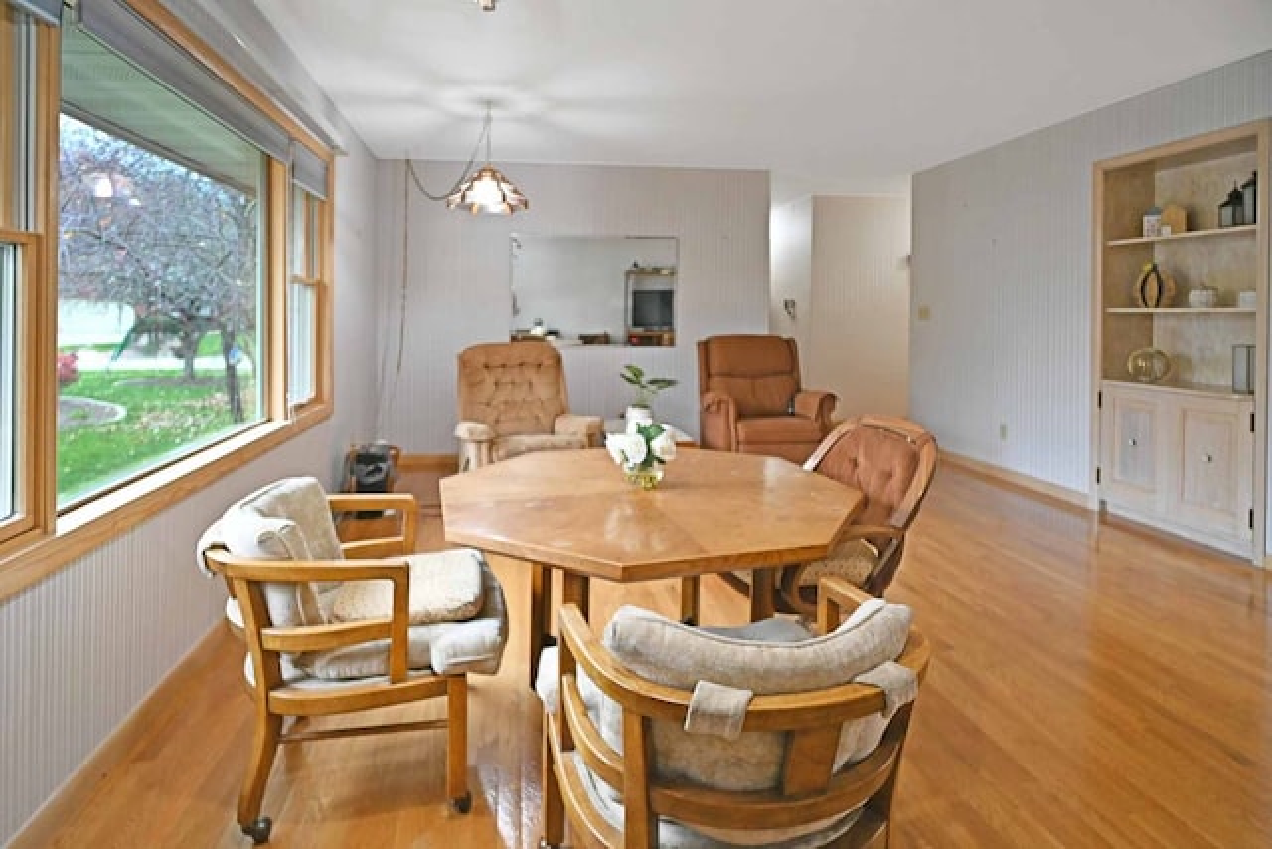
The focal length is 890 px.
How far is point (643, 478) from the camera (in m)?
2.561
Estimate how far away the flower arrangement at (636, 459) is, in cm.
254.9
